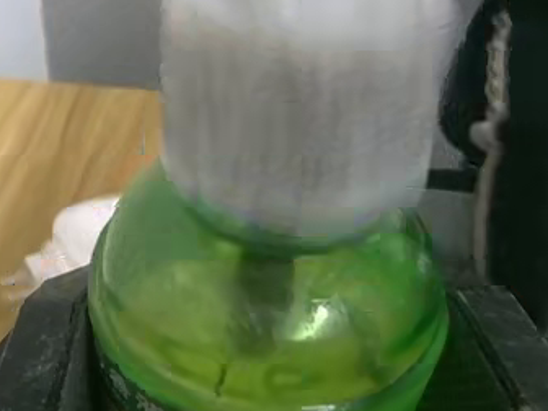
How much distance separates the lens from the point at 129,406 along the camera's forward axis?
0.068 m

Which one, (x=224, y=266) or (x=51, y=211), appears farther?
(x=51, y=211)

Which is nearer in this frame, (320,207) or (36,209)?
(320,207)

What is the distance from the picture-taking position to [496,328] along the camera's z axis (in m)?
0.074

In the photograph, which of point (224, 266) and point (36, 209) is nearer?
point (224, 266)

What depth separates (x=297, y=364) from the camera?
0.208 feet

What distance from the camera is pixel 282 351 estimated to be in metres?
0.063

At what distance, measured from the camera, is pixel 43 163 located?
0.454m

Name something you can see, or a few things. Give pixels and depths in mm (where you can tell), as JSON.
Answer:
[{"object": "white mosquito repellent heater", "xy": [302, 54]}, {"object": "green liquid bottle", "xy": [266, 362], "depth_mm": 63}]

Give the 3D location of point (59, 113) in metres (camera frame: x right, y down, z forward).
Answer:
(-0.178, -0.077, 0.518)

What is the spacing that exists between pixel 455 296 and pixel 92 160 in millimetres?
416

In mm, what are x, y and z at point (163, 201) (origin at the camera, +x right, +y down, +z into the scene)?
(-12, -1, 69)

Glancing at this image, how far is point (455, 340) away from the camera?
7.7 cm

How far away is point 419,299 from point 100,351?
3.6cm

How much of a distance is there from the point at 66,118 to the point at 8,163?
0.248ft

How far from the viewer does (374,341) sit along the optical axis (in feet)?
0.220

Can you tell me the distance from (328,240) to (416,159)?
0.011 meters

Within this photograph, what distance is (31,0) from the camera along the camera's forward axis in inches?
27.64
